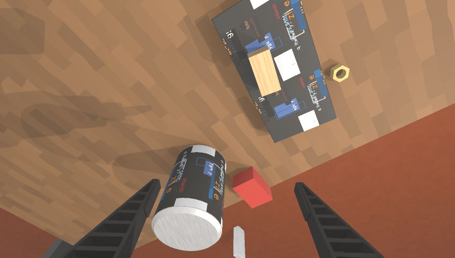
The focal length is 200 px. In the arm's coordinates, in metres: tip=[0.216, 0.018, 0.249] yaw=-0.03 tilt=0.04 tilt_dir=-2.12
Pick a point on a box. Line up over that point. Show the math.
Box: at (289, 59)
Spot straight below the gripper: (232, 90)
Error right in the image ≈ 0.056 m
Error up in the image ≈ 0.041 m
Image right, in the arm's axes = (cos(yaw), sin(yaw)) = (cos(-0.03), sin(-0.03)) = (1.000, -0.030)
Image up, in the arm's axes = (-sin(yaw), cos(yaw)) = (0.030, 1.000)
Move = error right · image right + error up · image up = 0.056 · (1.000, -0.030) + 0.041 · (0.030, 1.000) = (0.057, 0.039) m
Target = tip + move = (0.216, 0.018) + (0.057, 0.039) = (0.273, 0.057) m
Length of the move = √(0.057² + 0.039²) = 0.069 m
Lined up to begin with (within 0.02 m)? 0.069 ≥ 0.02, so no
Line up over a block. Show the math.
Block: at (264, 71)
Spot straight below the gripper: (232, 90)
Error right in the image ≈ 0.030 m
Error up in the image ≈ 0.034 m
Image right, in the arm's axes = (cos(yaw), sin(yaw)) = (cos(-0.03), sin(-0.03)) = (1.000, -0.030)
Image up, in the arm's axes = (-sin(yaw), cos(yaw)) = (0.030, 1.000)
Move = error right · image right + error up · image up = 0.030 · (1.000, -0.030) + 0.034 · (0.030, 1.000) = (0.031, 0.033) m
Target = tip + move = (0.216, 0.018) + (0.031, 0.033) = (0.247, 0.051) m
Length of the move = √(0.031² + 0.033²) = 0.045 m
Lined up to begin with (within 0.02 m)? 0.045 ≥ 0.02, so no
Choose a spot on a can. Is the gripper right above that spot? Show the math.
Can: at (192, 200)
Spot straight below the gripper: (232, 90)
Error right in the image ≈ -0.036 m
Error up in the image ≈ -0.080 m
Image right, in the arm's axes = (cos(yaw), sin(yaw)) = (cos(-0.03), sin(-0.03)) = (1.000, -0.030)
Image up, in the arm's axes = (-sin(yaw), cos(yaw)) = (0.030, 1.000)
Move = error right · image right + error up · image up = -0.036 · (1.000, -0.030) + (-0.080) · (0.030, 1.000) = (-0.038, -0.079) m
Target = tip + move = (0.216, 0.018) + (-0.038, -0.079) = (0.178, -0.061) m
Length of the move = √((-0.038)² + (-0.079)²) = 0.088 m
Lined up (within 0.02 m)? 0.088 ≥ 0.02, so no
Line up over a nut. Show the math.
Nut: at (342, 75)
Spot straight below the gripper: (232, 90)
Error right in the image ≈ 0.122 m
Error up in the image ≈ 0.022 m
Image right, in the arm's axes = (cos(yaw), sin(yaw)) = (cos(-0.03), sin(-0.03)) = (1.000, -0.030)
Image up, in the arm's axes = (-sin(yaw), cos(yaw)) = (0.030, 1.000)
Move = error right · image right + error up · image up = 0.122 · (1.000, -0.030) + 0.022 · (0.030, 1.000) = (0.123, 0.018) m
Target = tip + move = (0.216, 0.018) + (0.123, 0.018) = (0.339, 0.036) m
Length of the move = √(0.123² + 0.018²) = 0.124 m
Lined up to begin with (within 0.02 m)? 0.124 ≥ 0.02, so no
